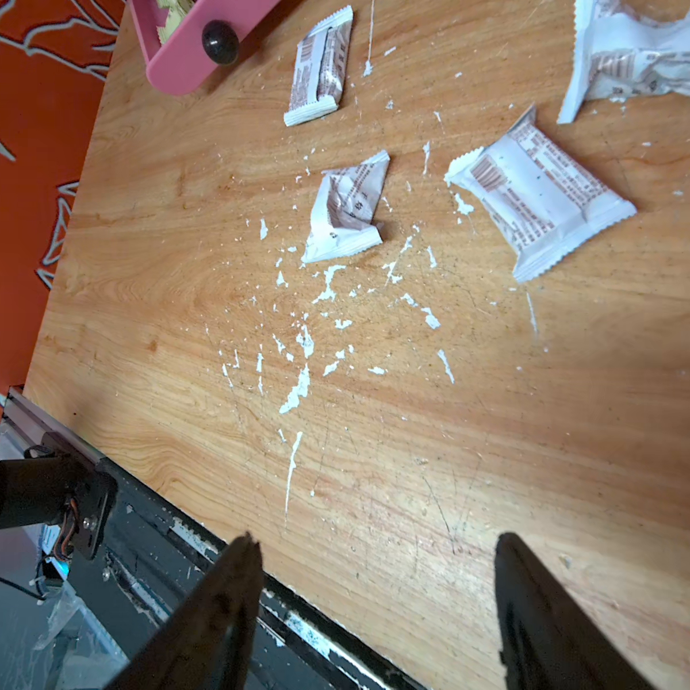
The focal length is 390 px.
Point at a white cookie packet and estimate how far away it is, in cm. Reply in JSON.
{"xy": [549, 204], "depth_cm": 17.8}
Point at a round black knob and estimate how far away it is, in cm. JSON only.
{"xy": [219, 37], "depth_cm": 33.9}
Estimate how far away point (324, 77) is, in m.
0.293
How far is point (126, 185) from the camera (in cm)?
48.6
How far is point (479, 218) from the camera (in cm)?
21.8
